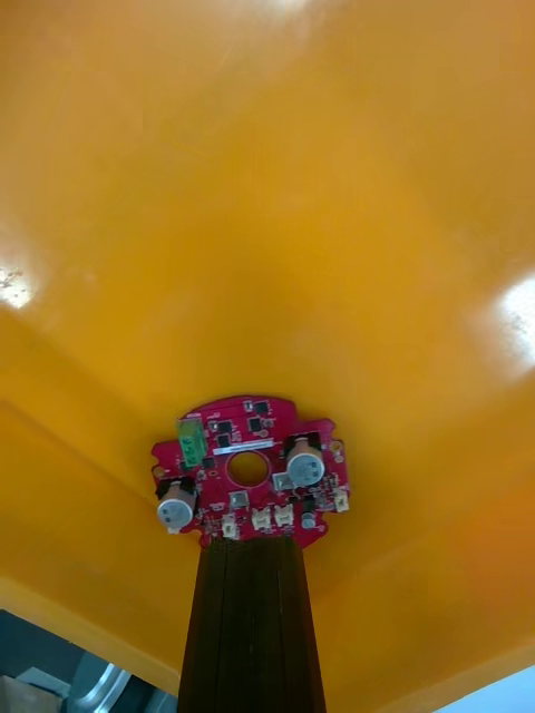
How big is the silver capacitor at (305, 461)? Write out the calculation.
Physical size ~ 2.0 cm
Edge pixels: (305, 438), (305, 486)
Size in the image = 486 - 438 = 48 px
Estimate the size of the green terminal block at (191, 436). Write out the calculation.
Physical size ~ 2.0 cm
Edge pixels: (187, 418), (197, 464)
Size in the image = sqrt((197 - 187)**2 + (464 - 418)**2) = 47 px
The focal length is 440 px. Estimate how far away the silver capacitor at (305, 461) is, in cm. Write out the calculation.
Distance = focal length * physical size / size in the image = 440 * 2.0 / 48 = 18.3 cm
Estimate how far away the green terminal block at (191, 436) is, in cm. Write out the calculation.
Distance = focal length * physical size / size in the image = 440 * 2.0 / 47 = 18.7 cm
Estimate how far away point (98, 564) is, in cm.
18.8
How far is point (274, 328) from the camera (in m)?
0.180
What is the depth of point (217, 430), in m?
0.198
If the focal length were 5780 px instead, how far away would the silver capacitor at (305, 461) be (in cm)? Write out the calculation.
Distance = focal length * physical size / size in the image = 5780 * 2.0 / 48 = 240.8 cm
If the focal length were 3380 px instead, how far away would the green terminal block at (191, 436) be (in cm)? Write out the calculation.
Distance = focal length * physical size / size in the image = 3380 * 2.0 / 47 = 143.8 cm
